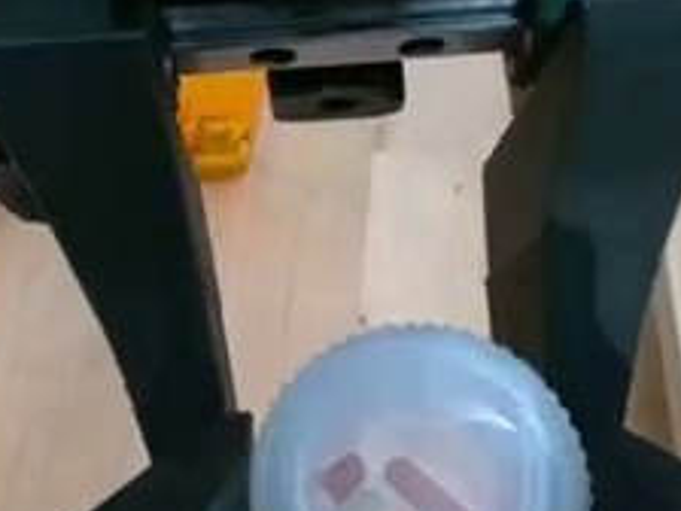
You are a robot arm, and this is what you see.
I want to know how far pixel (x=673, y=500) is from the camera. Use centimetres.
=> 8.0 centimetres
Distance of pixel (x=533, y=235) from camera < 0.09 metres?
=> No
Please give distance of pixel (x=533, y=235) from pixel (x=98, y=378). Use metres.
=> 0.231 metres
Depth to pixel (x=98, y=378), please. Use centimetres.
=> 32.6 centimetres
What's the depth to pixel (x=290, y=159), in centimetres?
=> 41.1 centimetres
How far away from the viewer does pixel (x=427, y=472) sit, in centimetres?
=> 9.5 centimetres
